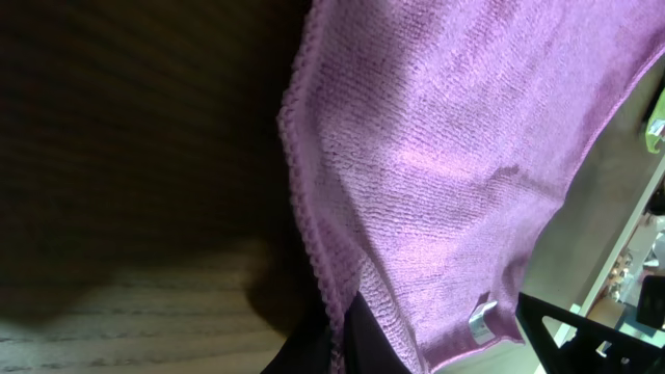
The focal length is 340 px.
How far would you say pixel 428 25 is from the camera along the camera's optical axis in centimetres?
10.9

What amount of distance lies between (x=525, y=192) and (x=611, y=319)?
115.0 centimetres

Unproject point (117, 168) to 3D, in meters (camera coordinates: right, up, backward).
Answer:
(-0.047, 0.004, -0.073)

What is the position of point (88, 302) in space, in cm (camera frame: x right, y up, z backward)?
(-5.8, -2.7, -7.9)

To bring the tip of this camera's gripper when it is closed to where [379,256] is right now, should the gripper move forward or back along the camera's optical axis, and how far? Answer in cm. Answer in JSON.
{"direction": "forward", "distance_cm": 5.1}

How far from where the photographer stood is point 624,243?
991mm

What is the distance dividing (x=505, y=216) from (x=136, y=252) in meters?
0.217

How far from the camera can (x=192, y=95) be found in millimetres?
77

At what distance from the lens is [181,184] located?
0.083 meters

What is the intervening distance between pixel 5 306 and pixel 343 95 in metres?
0.094

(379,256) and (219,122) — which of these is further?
(379,256)

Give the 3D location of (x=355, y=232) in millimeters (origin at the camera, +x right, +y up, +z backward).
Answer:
(8, -17, -129)

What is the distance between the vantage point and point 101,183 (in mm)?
71

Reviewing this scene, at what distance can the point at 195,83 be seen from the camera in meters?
0.076

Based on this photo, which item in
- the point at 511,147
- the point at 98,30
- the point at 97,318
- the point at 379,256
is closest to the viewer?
the point at 98,30

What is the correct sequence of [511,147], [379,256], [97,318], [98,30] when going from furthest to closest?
[511,147], [379,256], [97,318], [98,30]

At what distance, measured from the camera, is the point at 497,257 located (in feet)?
0.830

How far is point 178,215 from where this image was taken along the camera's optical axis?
0.086 meters

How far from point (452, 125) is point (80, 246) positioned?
0.438ft

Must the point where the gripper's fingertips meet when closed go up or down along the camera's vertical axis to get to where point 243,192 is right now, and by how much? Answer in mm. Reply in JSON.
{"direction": "up", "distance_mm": 32}

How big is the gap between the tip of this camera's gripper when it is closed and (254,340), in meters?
0.045

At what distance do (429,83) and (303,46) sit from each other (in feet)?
0.181

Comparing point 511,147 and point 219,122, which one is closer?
point 219,122

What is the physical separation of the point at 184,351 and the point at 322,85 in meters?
0.091

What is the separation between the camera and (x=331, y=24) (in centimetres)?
9.1

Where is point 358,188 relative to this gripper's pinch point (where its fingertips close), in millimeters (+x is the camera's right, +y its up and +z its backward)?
(9, 33, -27)
